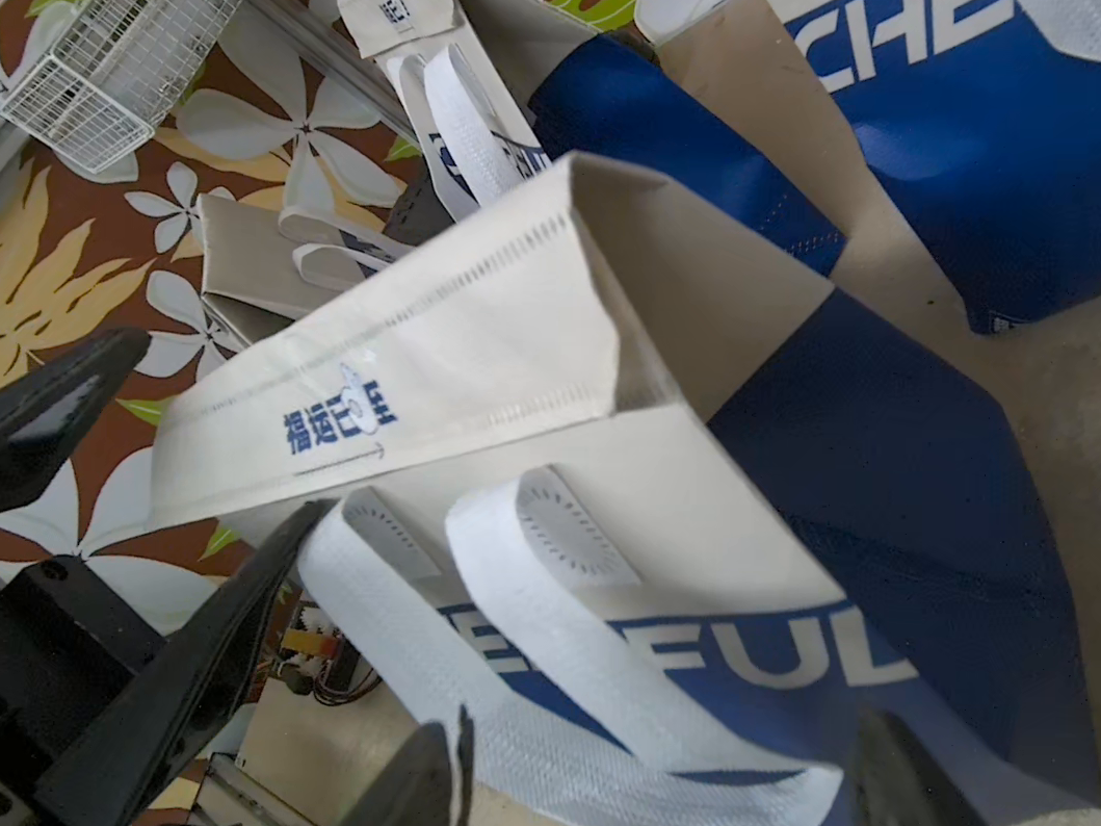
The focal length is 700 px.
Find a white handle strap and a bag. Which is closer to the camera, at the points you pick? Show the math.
White handle strap: at (542, 759), depth ≈ 18.1 cm
Bag: at (597, 378), depth ≈ 11.0 cm
Depths: 11.0 < 18.1
Closer: bag
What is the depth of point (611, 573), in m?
0.13
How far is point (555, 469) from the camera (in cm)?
12.5
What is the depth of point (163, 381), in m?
0.72
